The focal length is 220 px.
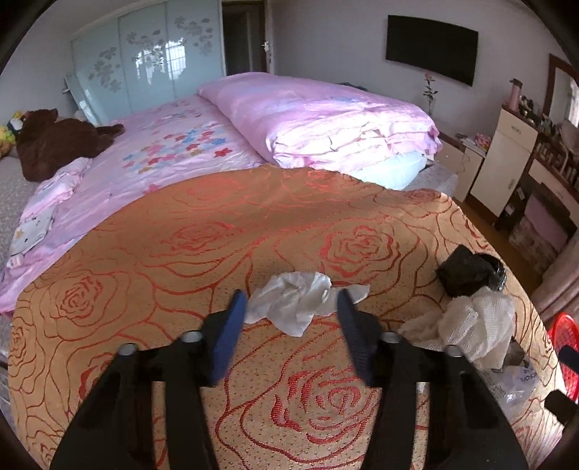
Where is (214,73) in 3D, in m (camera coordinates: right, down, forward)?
(-1.111, -2.456, 2.448)

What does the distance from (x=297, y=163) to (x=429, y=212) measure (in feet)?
1.227

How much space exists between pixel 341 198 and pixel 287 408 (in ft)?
0.698

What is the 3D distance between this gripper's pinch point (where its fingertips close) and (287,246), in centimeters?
6.1

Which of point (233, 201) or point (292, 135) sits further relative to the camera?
point (292, 135)

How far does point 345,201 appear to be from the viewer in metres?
0.241

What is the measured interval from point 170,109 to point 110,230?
62.03 inches

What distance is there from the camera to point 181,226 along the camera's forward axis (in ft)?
0.687

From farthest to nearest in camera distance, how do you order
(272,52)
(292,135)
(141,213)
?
(272,52) → (292,135) → (141,213)

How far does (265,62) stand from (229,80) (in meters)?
2.230

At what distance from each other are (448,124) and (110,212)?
7.241 feet

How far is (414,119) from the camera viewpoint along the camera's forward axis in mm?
673

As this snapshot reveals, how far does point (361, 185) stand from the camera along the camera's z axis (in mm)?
270

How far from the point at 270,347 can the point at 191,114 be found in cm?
130.6

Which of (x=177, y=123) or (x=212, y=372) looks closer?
(x=212, y=372)

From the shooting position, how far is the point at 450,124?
1317 millimetres

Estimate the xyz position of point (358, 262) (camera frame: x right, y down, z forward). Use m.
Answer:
(0.055, 0.017, 0.173)

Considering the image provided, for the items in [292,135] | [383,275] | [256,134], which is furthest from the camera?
[256,134]

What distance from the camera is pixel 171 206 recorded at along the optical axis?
0.782 feet

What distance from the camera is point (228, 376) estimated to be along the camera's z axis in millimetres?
111

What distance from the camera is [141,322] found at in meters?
0.129

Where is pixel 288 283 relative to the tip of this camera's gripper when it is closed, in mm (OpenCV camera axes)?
(0, -8, 6)

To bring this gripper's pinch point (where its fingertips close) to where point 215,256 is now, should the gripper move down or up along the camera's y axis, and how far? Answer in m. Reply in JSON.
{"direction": "up", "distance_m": 0.022}

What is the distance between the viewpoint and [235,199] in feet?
0.816

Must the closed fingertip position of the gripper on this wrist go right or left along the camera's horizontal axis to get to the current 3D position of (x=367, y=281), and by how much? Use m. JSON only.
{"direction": "right", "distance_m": 0.059}

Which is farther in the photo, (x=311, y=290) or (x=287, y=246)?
(x=287, y=246)

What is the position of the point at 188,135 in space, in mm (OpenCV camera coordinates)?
(-408, -424, 759)
